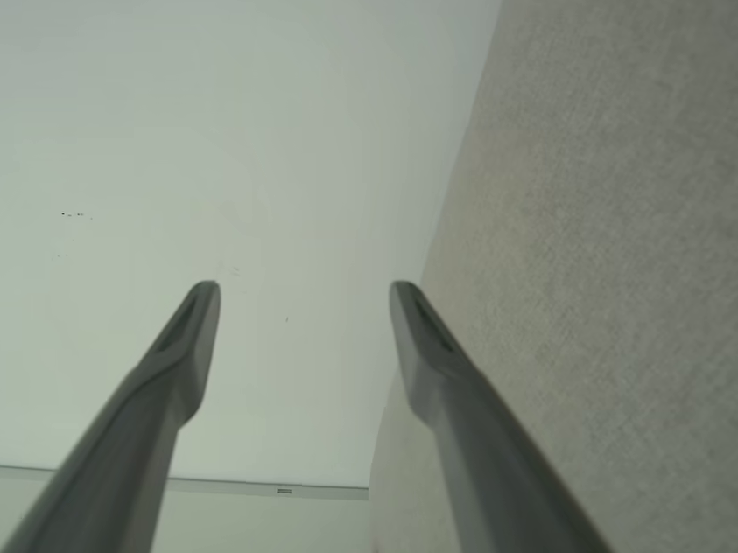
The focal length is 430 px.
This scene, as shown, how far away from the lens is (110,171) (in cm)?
56.8

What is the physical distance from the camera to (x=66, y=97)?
503 mm

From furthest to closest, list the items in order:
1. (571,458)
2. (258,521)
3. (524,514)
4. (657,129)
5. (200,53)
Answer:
1. (258,521)
2. (200,53)
3. (571,458)
4. (657,129)
5. (524,514)

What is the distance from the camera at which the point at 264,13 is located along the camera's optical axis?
0.48 metres

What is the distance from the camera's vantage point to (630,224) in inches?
7.54

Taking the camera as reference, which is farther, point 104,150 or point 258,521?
point 258,521

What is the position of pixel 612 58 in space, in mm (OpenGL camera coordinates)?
(110, 99, -206)

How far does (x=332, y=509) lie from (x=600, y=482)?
1.06 metres

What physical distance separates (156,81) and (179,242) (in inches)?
9.71

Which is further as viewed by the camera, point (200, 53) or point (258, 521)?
point (258, 521)

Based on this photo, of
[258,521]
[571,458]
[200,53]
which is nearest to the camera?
[571,458]

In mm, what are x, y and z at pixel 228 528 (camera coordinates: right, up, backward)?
(-346, -627, -1010)

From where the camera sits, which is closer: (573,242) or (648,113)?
(648,113)

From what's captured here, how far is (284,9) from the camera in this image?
47.7 centimetres

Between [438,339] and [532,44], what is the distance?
0.860ft

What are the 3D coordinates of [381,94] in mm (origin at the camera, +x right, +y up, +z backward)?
(15, 232, -548)

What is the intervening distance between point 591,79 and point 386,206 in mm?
433

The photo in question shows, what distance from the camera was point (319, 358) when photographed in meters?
0.83

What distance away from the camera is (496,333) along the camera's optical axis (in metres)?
0.30

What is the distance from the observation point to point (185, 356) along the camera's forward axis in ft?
0.26

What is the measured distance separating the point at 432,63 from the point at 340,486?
1.03 metres

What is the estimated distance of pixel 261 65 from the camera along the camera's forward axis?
510 millimetres

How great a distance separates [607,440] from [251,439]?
36.52 inches
